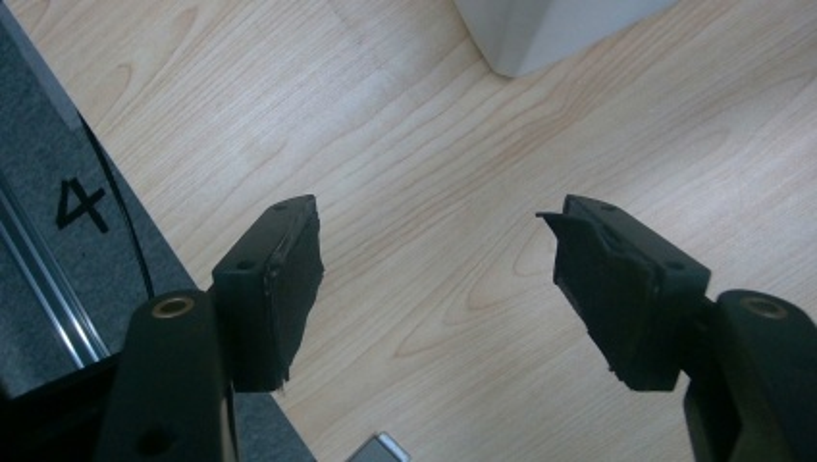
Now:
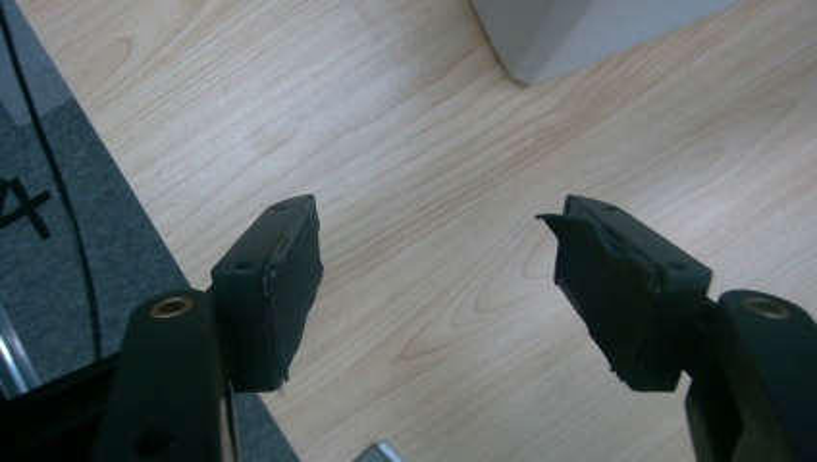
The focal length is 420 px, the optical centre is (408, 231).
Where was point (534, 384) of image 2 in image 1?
[528, 379]
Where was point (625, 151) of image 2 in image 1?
[619, 139]
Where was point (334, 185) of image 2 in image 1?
[325, 193]
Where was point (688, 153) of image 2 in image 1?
[690, 137]
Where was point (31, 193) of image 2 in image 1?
[89, 191]
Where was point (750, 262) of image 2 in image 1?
[759, 251]
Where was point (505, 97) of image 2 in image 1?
[490, 92]
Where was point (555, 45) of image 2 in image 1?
[527, 43]
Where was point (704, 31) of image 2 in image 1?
[709, 0]
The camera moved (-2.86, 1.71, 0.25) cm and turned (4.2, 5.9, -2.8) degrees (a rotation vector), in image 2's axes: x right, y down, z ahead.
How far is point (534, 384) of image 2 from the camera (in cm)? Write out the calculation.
Same point in image 1: (528, 379)
Lens distortion: small
Without the rotation = (528, 379) rotated by (-4.2, -5.9, 2.8) degrees = (477, 415)
Shift in x = 477 - 534 = -57 px
Pixels from centre = 477 - 408 = 69 px
Depth = (focal length × move right - pixels from centre × move ahead) / shift = (420 × (-2.86) - 69 × 0.25) / (-57) = (-1201.2 - 17.25) / (-57) = -1218.45 / (-57) = 21.4 cm
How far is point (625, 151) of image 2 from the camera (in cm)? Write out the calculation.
Same point in image 1: (619, 139)
Lens distortion: small
Without the rotation = (619, 139) rotated by (-4.2, -5.9, 2.8) degrees = (568, 183)
Shift in x = 568 - 625 = -57 px
Pixels from centre = 568 - 408 = 160 px
Depth = (focal length × move right - pixels from centre × move ahead) / shift = (420 × (-2.86) - 160 × 0.25) / (-57) = (-1201.2 - 40) / (-57) = -1241.2 / (-57) = 21.8 cm
